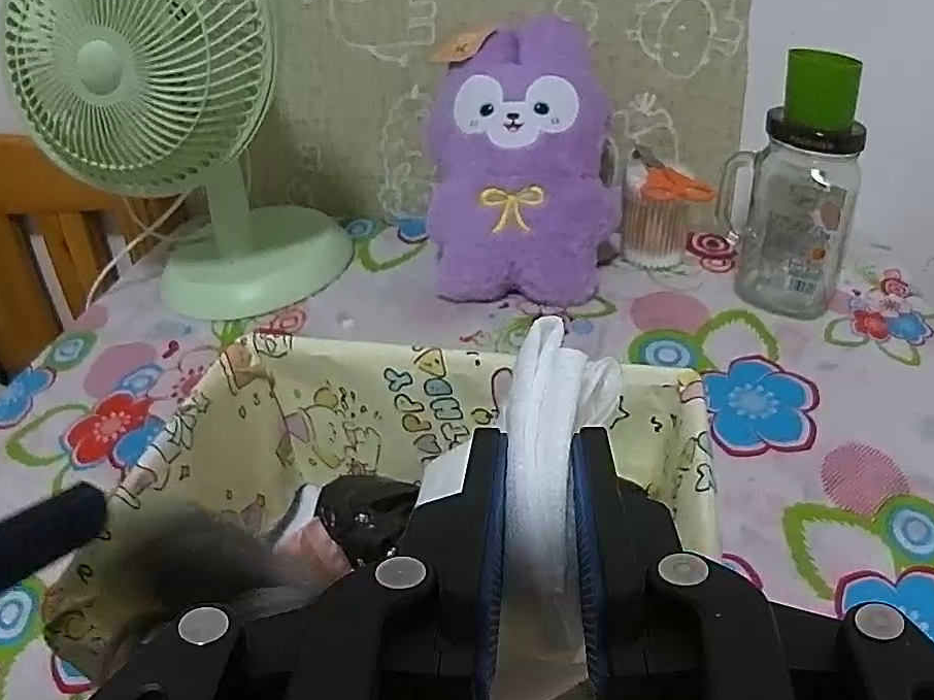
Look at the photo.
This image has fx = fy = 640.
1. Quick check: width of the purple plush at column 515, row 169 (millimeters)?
125
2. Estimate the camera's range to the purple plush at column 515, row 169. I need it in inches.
17.0
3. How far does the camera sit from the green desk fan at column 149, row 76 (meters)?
0.313
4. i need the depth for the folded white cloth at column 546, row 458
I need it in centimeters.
11.4
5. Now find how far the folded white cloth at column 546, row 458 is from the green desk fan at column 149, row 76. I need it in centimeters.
34.4
